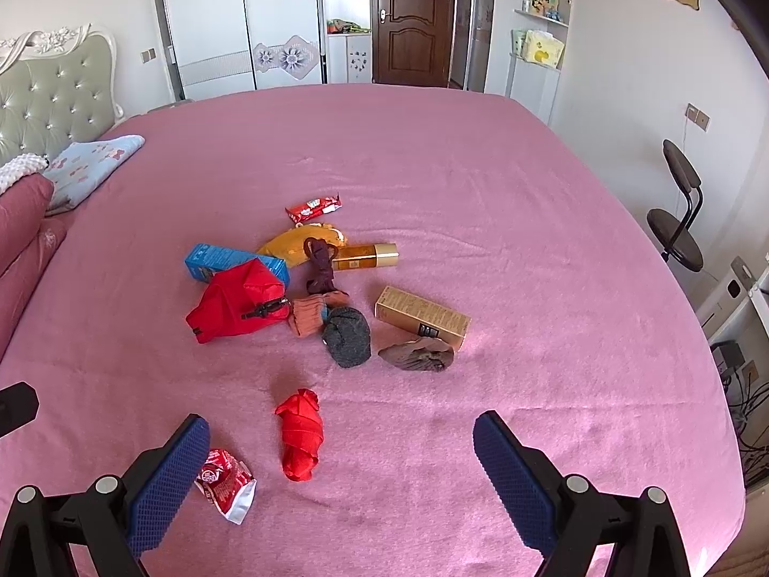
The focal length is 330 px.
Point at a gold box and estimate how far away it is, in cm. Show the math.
Pixel: (415, 314)
Edge pixels: (377, 300), (466, 334)
Size in pixels = √((466 − 377)² + (334 − 300)²) = 95 px
Physical size ≈ 12.2 cm
Distance = focal length × physical size / size in pixels = 330 × 12.2 / 95 = 42.4 cm
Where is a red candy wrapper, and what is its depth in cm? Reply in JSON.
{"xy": [224, 479], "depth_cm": 30.4}
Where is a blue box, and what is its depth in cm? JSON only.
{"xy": [207, 258], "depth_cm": 48.5}
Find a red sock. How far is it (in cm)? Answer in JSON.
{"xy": [299, 411], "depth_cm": 33.6}
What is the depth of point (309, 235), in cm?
46.9
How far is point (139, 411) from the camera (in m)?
0.384
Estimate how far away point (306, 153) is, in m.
0.769
